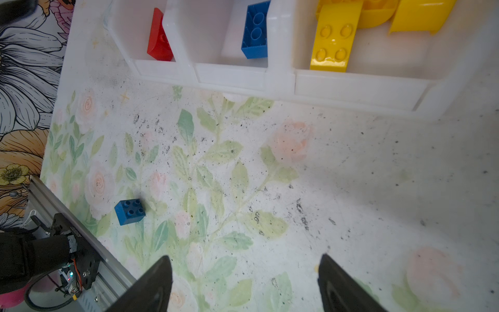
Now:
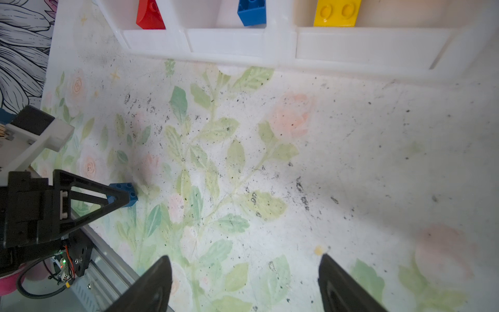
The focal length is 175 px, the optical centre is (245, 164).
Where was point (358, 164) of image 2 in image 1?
[353, 188]
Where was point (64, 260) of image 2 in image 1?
[71, 273]
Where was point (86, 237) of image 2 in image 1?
[94, 251]
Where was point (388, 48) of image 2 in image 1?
[375, 92]
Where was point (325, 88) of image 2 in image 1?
[321, 117]
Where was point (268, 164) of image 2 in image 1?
[270, 185]
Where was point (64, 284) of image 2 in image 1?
[71, 296]
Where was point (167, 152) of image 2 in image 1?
[174, 171]
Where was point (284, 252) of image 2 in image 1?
[285, 269]
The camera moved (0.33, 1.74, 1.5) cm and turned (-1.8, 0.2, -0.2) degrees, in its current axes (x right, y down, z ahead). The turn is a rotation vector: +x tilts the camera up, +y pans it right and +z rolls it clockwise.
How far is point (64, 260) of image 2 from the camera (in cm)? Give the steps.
Match in image 1: (71, 273)
Lens distortion: small, but non-square pixels can throw off triangulation
Depth ≈ 36.7 cm
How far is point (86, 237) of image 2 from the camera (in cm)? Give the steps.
Match in image 1: (94, 251)
Lens distortion: small, but non-square pixels can throw off triangulation
Depth ≈ 33.5 cm
